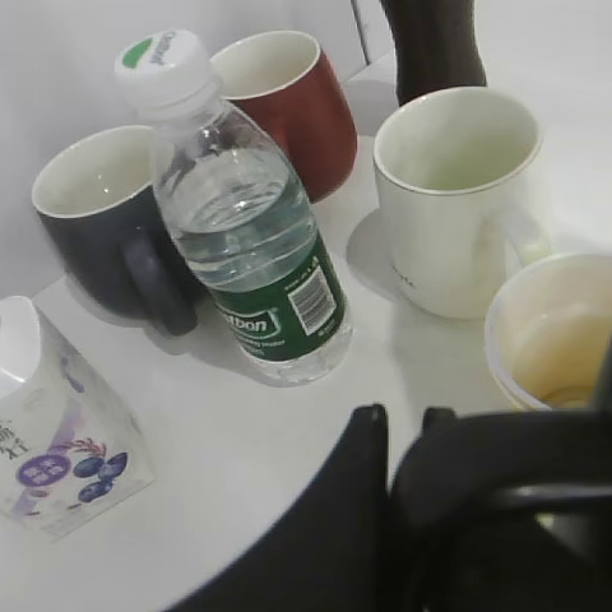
- the dark red mug seen at (287, 102) depth (from camera) (cm): 36
- the white mug seen at (460, 193) grip opening (cm): 7
- the white mug seen at (460, 193) len (cm): 12
- range to the white carton (cm): 24
